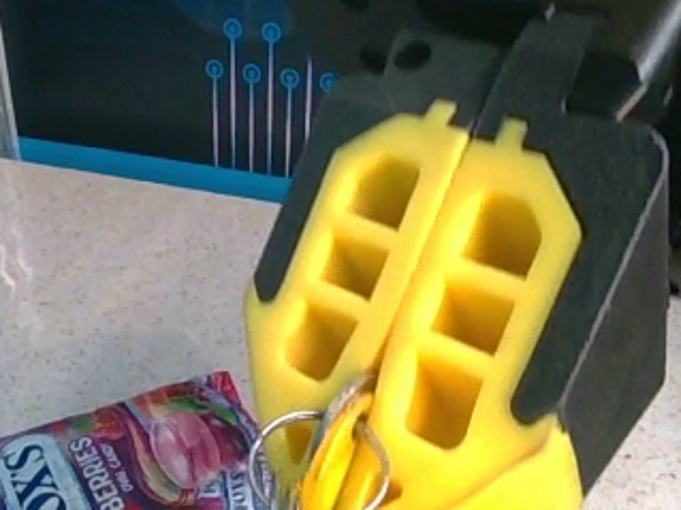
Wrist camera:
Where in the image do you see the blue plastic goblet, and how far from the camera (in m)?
not visible

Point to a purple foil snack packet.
(94, 496)

